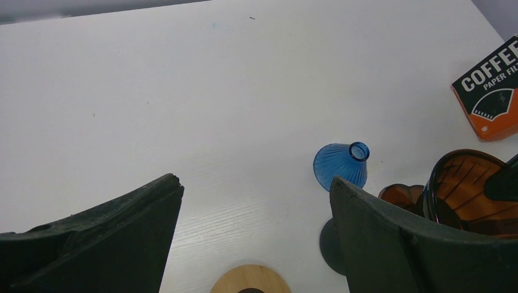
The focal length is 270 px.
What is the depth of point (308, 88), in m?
0.517
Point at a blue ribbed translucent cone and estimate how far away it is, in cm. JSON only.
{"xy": [340, 159], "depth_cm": 40.4}
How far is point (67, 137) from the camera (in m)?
0.435
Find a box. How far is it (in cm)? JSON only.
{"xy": [484, 88], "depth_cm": 48.9}
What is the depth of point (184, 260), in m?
0.379
